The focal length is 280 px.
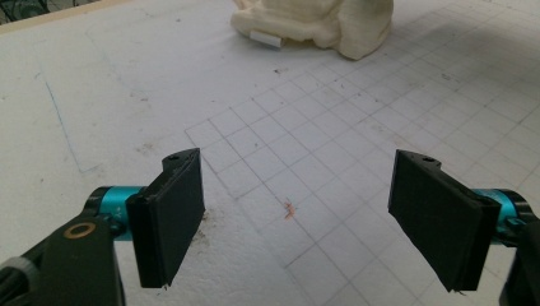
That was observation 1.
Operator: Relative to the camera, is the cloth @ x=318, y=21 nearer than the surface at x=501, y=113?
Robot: no
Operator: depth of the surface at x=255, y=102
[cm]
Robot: roughly 22.0 cm
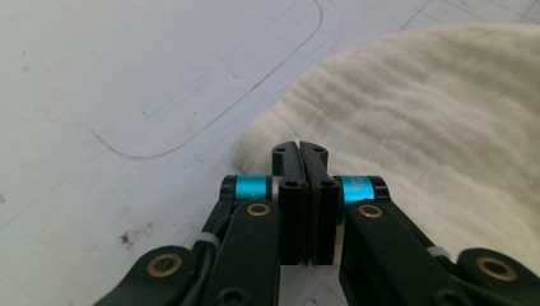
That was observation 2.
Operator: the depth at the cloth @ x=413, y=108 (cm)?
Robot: roughly 13.3 cm
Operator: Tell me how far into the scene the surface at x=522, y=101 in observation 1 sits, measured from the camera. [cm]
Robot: roughly 21.7 cm
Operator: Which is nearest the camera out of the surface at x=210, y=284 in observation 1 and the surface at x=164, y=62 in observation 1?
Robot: the surface at x=210, y=284 in observation 1
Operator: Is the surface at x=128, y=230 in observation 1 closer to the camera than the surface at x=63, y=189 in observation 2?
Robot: yes
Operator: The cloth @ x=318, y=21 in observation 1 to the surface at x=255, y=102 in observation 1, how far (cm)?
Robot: roughly 10.6 cm
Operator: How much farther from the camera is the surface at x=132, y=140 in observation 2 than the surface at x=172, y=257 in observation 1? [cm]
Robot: 5.1 cm
